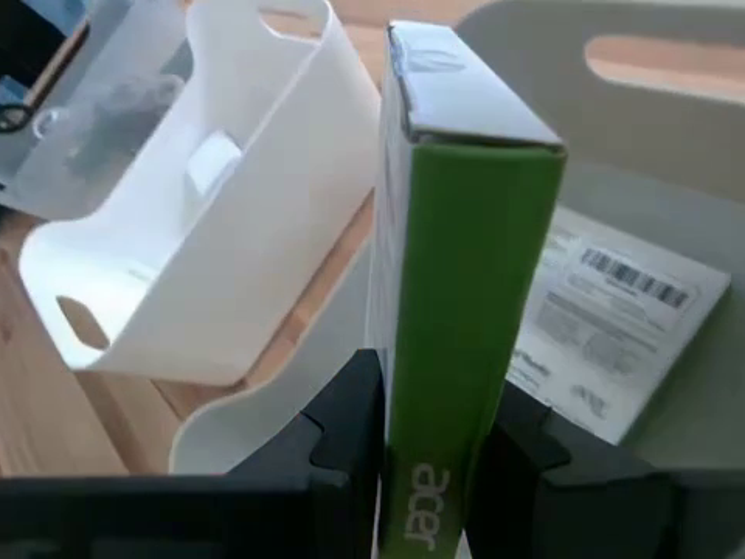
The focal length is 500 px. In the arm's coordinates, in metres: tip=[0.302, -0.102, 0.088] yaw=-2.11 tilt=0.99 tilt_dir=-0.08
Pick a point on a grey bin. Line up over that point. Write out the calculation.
Grey bin: pixel (669, 173)
Going straight down, the gripper lands at: (544, 436)
Gap right in the image ≈ 0.061 m
Gap up in the image ≈ 0.082 m
Image right, in the arm's axes = (cos(yaw), sin(yaw)) = (cos(-2.11), sin(-2.11)) = (-0.513, -0.858)
Image up, in the arm's axes = (-sin(yaw), cos(yaw)) = (0.858, -0.513)
Move = gap right × image right + gap up × image up = 0.061 × (-0.513, -0.858) + 0.082 × (0.858, -0.513) = (0.039, -0.094) m
New position = tip + move = (0.302, -0.102) + (0.039, -0.094) = (0.341, -0.196) m
Length of the move = √(0.039² + (-0.094)²) = 0.102 m
Lined up before the move (within 0.02 m)? 0.102 ≥ 0.02, so no
